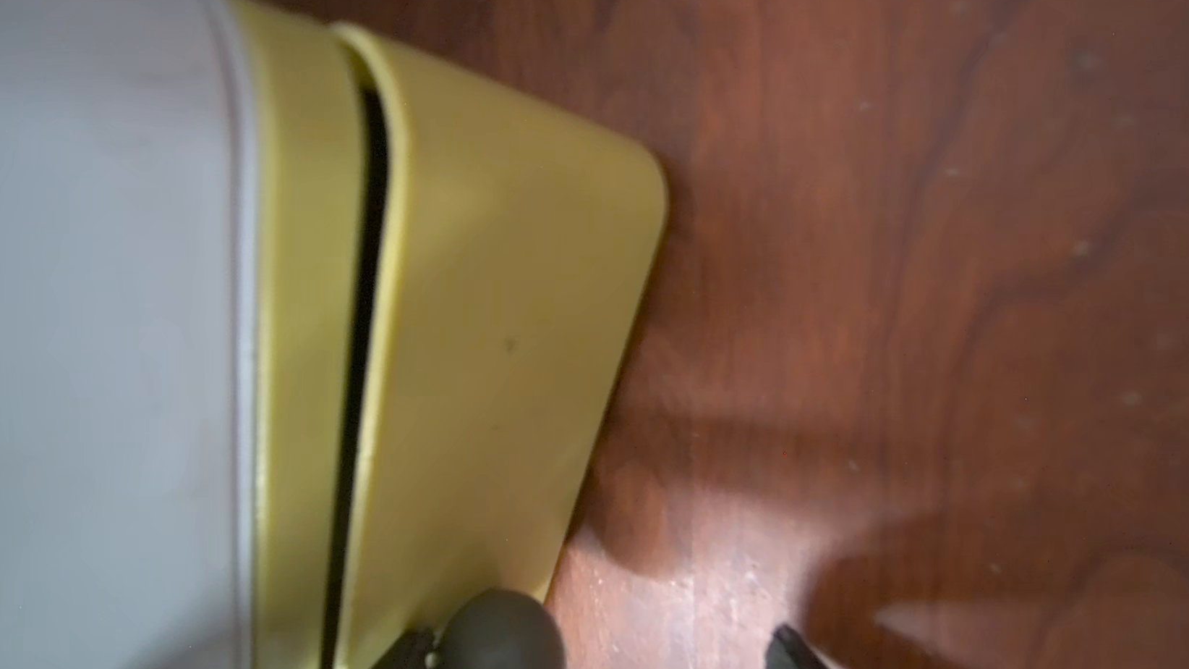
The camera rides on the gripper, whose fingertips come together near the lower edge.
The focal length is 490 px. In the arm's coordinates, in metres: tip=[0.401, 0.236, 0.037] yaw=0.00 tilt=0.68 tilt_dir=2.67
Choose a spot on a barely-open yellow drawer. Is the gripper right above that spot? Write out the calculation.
Barely-open yellow drawer: pixel (501, 294)
Going straight down, the gripper lands at: (673, 593)
Gap right in the picture: about -0.007 m
Gap up in the picture: about 0.065 m
Picture right, in the arm's axes = (cos(yaw), sin(yaw)) = (cos(0.00), sin(0.00)) = (1.000, 0.000)
Picture up, in the arm's axes = (-sin(yaw), cos(yaw)) = (0.000, 1.000)
Move = gap right * picture right + gap up * picture up = -0.007 * (1.000, 0.000) + 0.065 * (0.000, 1.000) = (-0.007, 0.065) m
Goal = tip + move = (0.401, 0.236) + (-0.007, 0.065) = (0.394, 0.301) m
Length of the move = sqrt((-0.007)^2 + 0.065^2) = 0.065 m
Lined up (within 0.02 m)? 0.065 >= 0.02, so no
